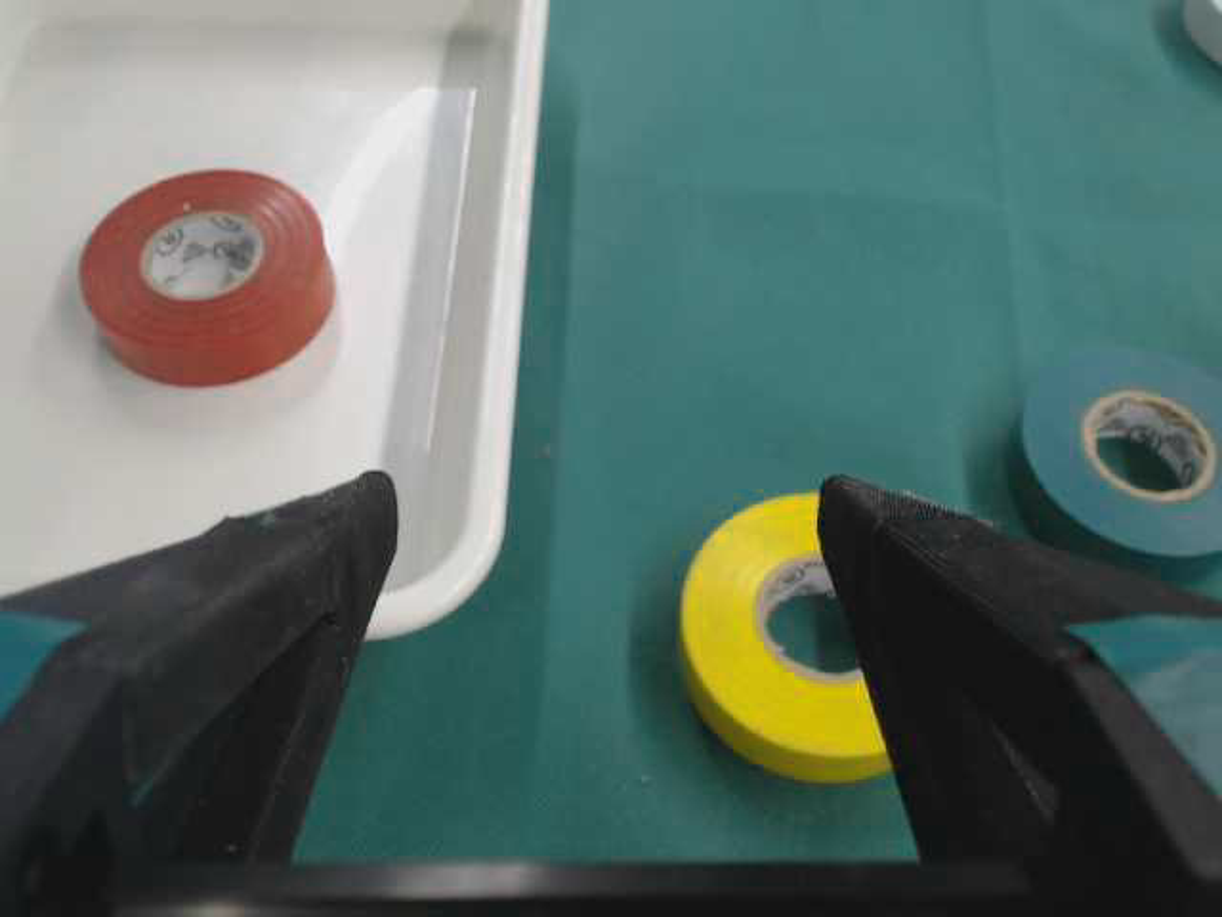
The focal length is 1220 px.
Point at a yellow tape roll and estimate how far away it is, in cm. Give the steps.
Location: (799, 721)
Edge pixels: (732, 518), (803, 778)
Apparent size = sqrt((803 - 732)^2 + (778 - 518)^2) = 270 px
Real size: about 6.9 cm
Distance = focal length * real size / apparent size = 1220 * 6.9 / 270 = 31.2 cm
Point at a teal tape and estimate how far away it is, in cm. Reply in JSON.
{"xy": [1169, 409], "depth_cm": 35.0}
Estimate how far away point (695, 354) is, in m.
0.382
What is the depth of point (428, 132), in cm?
43.4
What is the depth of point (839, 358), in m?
0.383
